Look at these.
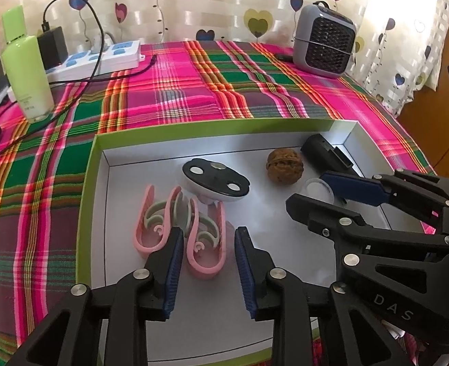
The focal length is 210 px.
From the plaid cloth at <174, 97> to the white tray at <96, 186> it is 141 mm.
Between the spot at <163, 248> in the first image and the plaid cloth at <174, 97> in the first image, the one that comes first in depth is the spot at <163, 248> in the first image.
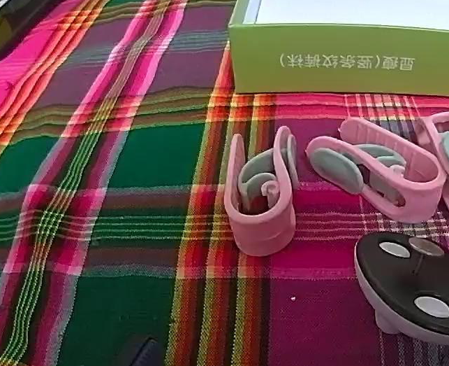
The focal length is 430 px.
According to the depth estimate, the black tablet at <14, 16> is 333 mm from the camera.
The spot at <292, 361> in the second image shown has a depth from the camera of 111 mm.
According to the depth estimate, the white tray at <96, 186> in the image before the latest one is 118 mm from the camera.
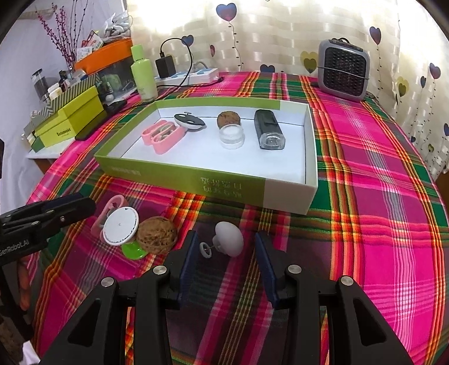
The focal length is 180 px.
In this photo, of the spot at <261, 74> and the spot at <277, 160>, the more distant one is the spot at <261, 74>.
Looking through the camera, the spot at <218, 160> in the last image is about 194 mm away.
